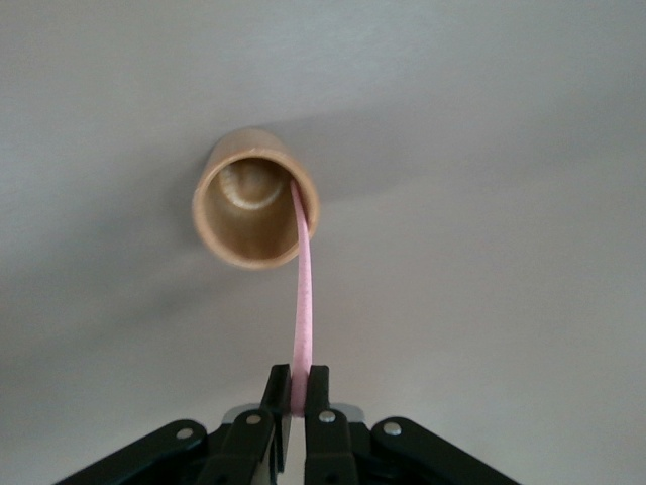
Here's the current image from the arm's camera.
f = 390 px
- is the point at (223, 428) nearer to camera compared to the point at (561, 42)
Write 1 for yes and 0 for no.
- 1
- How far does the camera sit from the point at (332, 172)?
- 14.7 in
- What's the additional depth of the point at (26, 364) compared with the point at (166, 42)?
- 3.6 in
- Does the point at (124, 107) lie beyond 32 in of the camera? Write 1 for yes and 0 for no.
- 0
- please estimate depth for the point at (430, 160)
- 15.0 in
